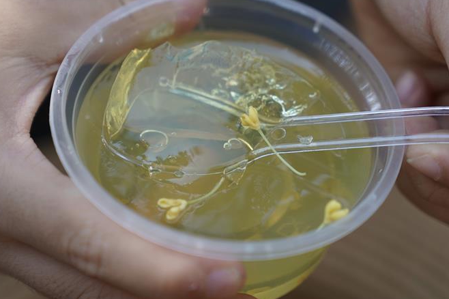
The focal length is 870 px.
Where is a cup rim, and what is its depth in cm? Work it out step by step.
Pixel: (186, 237)
Opposite edges: (50, 108), (394, 182)
Span in pixels = √((394 − 50)² + (182 − 108)²) = 352 px
Physical span ≈ 9.8 cm
Distance from the camera = focal length × physical span ÷ span in pixels = 870 × 9.8 ÷ 352 = 24.2 cm
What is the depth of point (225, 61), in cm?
28.4
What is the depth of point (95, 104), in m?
0.276
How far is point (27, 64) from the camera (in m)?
0.274
